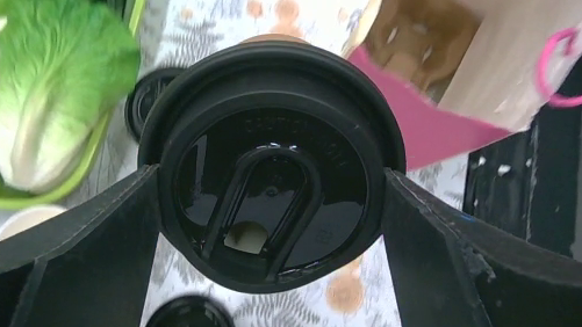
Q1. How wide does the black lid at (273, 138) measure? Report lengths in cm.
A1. Roughly 7.6 cm.

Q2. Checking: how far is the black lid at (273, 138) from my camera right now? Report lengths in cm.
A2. Roughly 13.5 cm.

